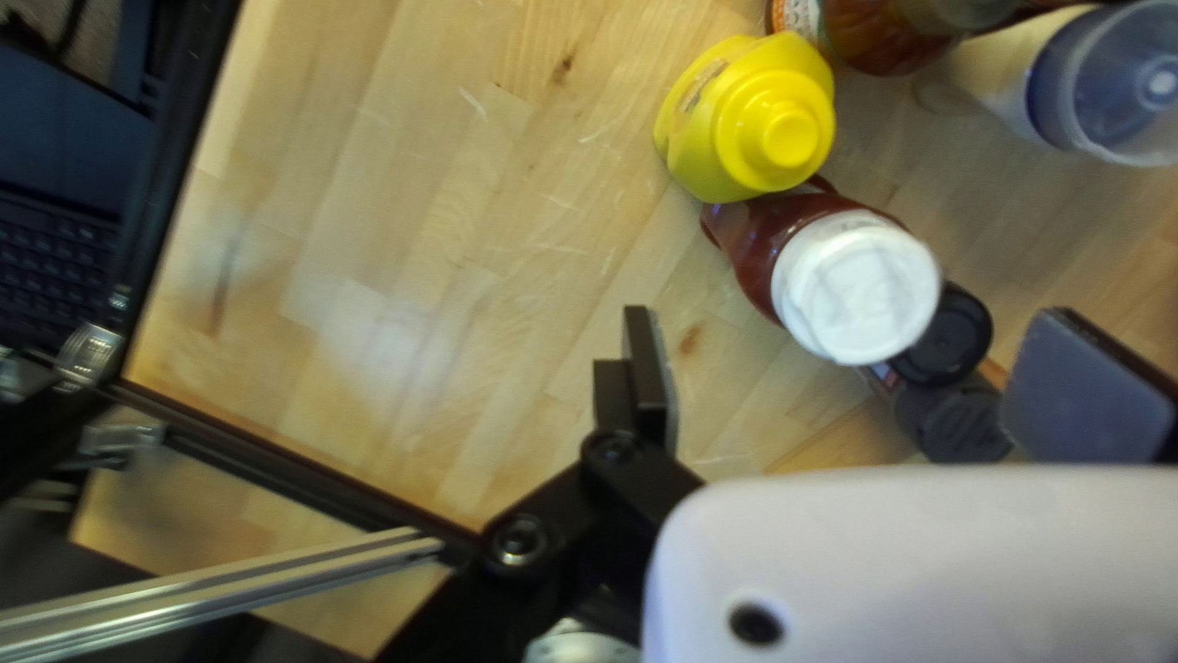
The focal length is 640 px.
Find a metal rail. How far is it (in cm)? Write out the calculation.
Pixel: (221, 589)
Edge pixels: (213, 566), (224, 617)
Size in the image = √((224 − 213)² + (617 − 566)²) = 52 px
Physical size ≈ 2.7 cm
Depth = focal length × physical size ÷ size in the image = 640 × 2.7 ÷ 52 = 33.2 cm
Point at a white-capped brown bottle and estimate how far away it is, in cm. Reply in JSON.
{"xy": [854, 290], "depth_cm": 22.4}
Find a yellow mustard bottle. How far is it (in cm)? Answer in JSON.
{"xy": [744, 116], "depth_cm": 21.5}
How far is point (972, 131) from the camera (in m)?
0.346
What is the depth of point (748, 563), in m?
0.079
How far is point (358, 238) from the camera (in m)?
0.378
